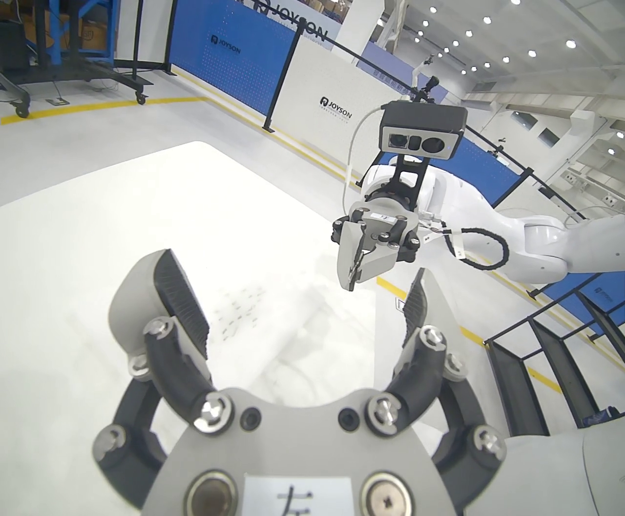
does the camera sit more than 380 cm from the surface at column 290, row 143
Return a boolean. false
does the camera sit more than 20 cm from the surface at column 110, row 216
Return a boolean. true
does the camera sit more than 47 cm from the surface at column 57, row 349
Return a boolean. false
does the camera sit more than 50 cm from the surface at column 75, row 348
Return a boolean. false
does the camera sit more than 220 cm from the surface at column 298, row 153
Return a boolean. true
